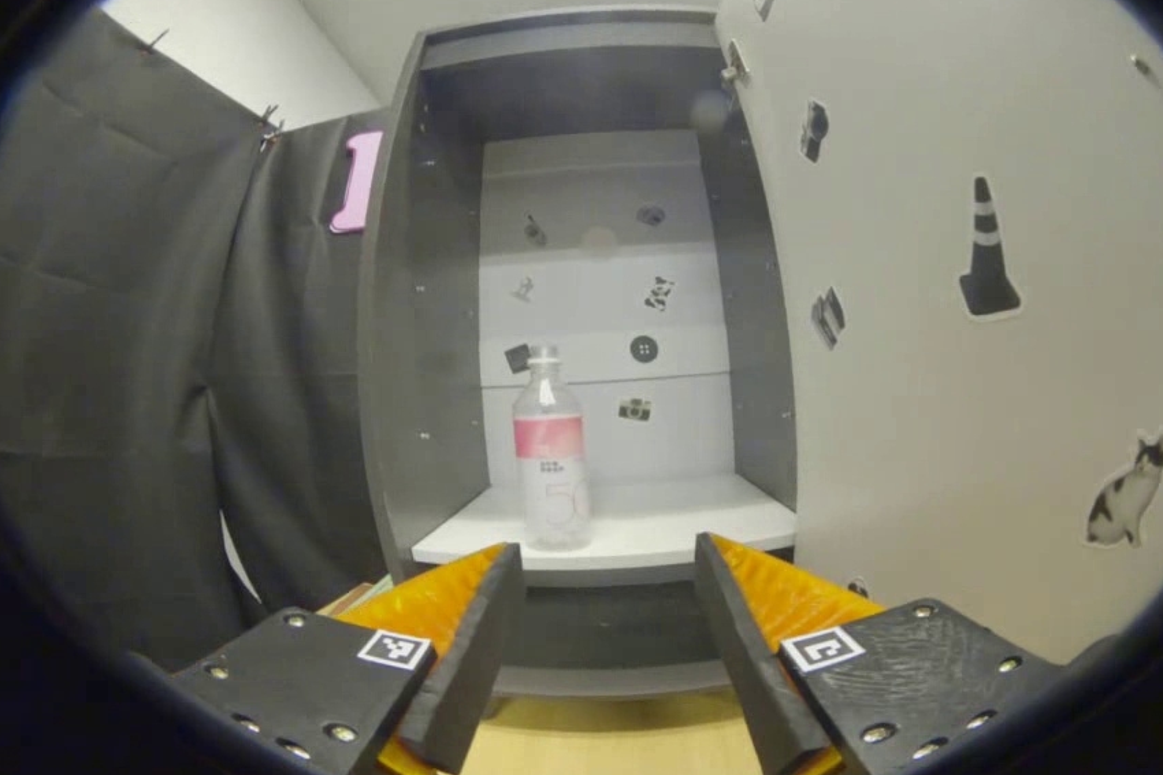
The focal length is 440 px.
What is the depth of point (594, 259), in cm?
66.7
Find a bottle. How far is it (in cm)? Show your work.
Position in the image: (547, 410)
Edge pixels: (515, 450), (584, 444)
Size in the image = sqrt((584 - 515)^2 + (450 - 444)^2) = 69 px
Real size: about 6.0 cm
Distance from the camera = focal length * real size / size in the image = 440 * 6.0 / 69 = 38.3 cm
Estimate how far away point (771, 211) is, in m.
0.357
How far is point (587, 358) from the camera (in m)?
0.636
